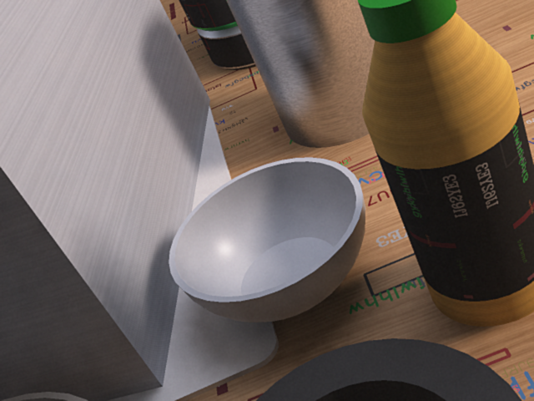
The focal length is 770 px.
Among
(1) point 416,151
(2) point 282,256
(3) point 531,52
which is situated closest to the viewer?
(1) point 416,151

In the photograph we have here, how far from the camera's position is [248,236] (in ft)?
1.283

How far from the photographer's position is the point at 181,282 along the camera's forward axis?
340 mm

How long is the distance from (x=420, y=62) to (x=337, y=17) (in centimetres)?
16.7

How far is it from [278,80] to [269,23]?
3.8 centimetres

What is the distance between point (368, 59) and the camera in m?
0.427

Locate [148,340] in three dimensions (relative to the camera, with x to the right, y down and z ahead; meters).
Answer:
(-0.054, 0.064, 0.349)

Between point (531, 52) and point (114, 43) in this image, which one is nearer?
point (114, 43)

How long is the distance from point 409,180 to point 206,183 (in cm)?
21.6

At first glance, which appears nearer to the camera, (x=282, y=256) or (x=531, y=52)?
(x=282, y=256)

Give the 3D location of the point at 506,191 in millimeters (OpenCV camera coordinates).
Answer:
(84, -3, 270)

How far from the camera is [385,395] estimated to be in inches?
11.12

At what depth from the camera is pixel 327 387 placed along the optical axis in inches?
11.19

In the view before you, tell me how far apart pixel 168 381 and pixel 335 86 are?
18.4 cm

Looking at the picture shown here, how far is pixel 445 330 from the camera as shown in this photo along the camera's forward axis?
315 mm

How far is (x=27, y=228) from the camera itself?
29.4 cm

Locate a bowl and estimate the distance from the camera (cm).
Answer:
(271, 241), 39.0 cm

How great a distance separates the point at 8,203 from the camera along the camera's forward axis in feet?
0.942
